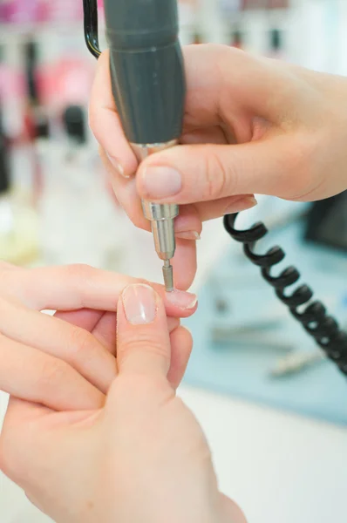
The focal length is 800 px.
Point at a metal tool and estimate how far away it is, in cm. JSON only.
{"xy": [296, 363], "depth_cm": 48.4}
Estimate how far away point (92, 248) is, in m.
0.59
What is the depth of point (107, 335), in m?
0.38
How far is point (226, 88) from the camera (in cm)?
33.4
